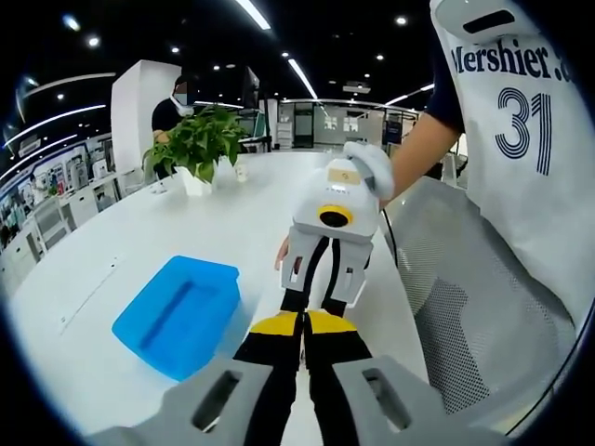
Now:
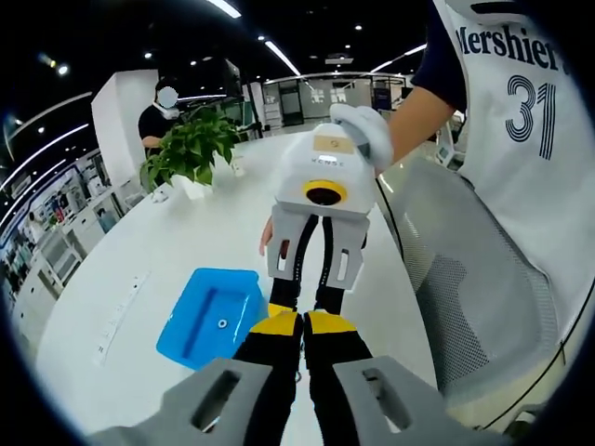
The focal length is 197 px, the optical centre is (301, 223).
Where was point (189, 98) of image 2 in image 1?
[206, 102]
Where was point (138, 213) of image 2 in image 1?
[134, 200]
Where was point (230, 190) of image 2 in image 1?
[229, 193]
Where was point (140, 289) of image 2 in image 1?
[117, 269]
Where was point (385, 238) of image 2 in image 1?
[384, 257]
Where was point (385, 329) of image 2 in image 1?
[377, 352]
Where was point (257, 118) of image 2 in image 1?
[268, 132]
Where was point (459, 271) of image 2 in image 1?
[461, 298]
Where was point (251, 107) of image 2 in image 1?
[264, 120]
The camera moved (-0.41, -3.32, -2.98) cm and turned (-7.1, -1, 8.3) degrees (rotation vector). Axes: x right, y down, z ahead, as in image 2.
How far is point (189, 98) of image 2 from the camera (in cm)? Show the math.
In image 1: (206, 102)
Lens distortion: too large to triangulate
Depth ~ 403.6 cm
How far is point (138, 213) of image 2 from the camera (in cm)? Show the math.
In image 1: (134, 200)
Lens distortion: too large to triangulate
Depth ~ 71.7 cm
